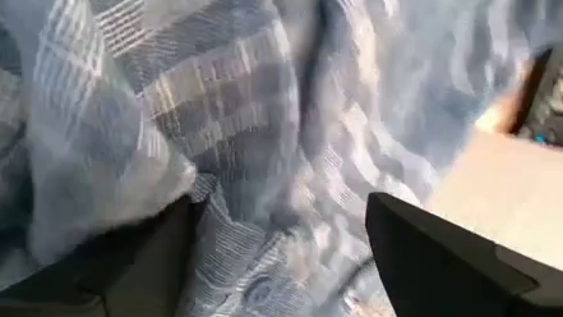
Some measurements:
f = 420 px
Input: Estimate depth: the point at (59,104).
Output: 2.5 inches.
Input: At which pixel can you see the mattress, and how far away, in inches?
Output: I can't see the mattress here.
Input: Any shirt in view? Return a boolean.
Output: True
